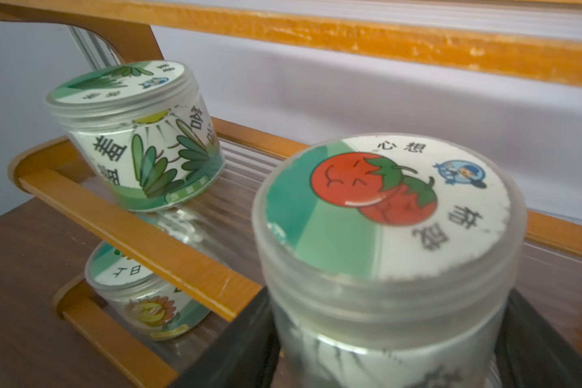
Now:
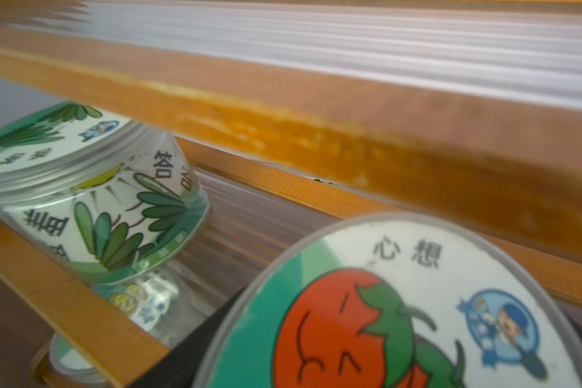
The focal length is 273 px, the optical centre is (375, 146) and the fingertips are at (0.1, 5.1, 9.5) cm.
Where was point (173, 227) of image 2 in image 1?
[199, 170]
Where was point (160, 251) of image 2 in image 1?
[188, 188]
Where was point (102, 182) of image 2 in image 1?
[154, 121]
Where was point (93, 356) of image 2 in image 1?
[141, 253]
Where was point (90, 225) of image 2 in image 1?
[141, 155]
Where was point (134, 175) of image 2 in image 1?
[176, 121]
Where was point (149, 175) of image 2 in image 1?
[186, 123]
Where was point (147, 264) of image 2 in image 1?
[177, 197]
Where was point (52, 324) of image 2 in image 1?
[103, 232]
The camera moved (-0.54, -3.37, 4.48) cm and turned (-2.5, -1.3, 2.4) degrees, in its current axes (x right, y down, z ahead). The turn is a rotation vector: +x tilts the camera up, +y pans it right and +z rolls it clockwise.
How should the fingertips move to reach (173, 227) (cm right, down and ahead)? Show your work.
In image 1: (199, 170)
Lens distortion: small
Without the rotation = (199, 170) rotated by (2.5, 1.3, -2.4) degrees = (209, 165)
Parallax in y = 165 - 227 = -62 px
Pixels from centre = 165 - 146 = 19 px
Depth = (focal length × move down - pixels from centre × move ahead) / parallax = (273 × (-3.37) - 19 × 4.48) / (-62) = (-920.01 - 85.12) / (-62) = -1005.13 / (-62) = 16.2 cm
Right of the camera ≈ -12.1 cm
Down from the camera ≈ 4.5 cm
Offset = (right, down, depth) - fingertips = (-12.1, 4.5, 16.2) - (0.1, 5.1, 9.5) = (-12.2, -0.6, 6.7) cm
Between the fingers? no
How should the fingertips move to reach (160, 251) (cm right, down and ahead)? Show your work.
In image 1: (188, 188)
Lens distortion: small
Without the rotation = (188, 188) rotated by (2.5, 1.3, -2.4) degrees = (200, 183)
Parallax in y = 183 - 251 = -68 px
Pixels from centre = 183 - 146 = 37 px
Depth = (focal length × move down - pixels from centre × move ahead) / parallax = (273 × (-3.37) - 37 × 4.48) / (-68) = (-920.01 - 165.76) / (-68) = -1085.77 / (-68) = 16.0 cm
Right of the camera ≈ -12.7 cm
Down from the camera ≈ 5.8 cm
Offset = (right, down, depth) - fingertips = (-12.7, 5.8, 16.0) - (0.1, 5.1, 9.5) = (-12.8, 0.7, 6.5) cm
Between the fingers? no
